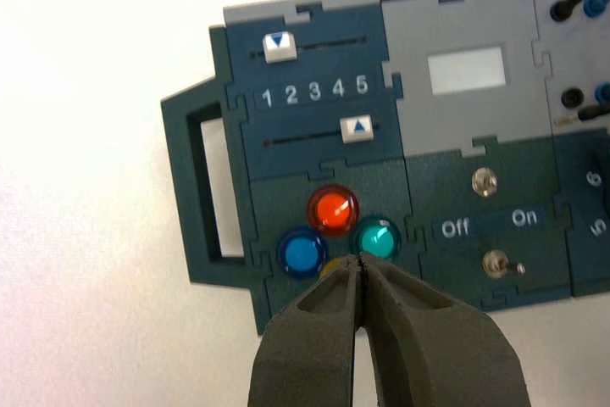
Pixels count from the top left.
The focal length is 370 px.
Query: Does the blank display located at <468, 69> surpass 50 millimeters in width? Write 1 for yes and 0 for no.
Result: 0
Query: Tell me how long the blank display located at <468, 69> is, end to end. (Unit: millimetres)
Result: It's 49 millimeters long.
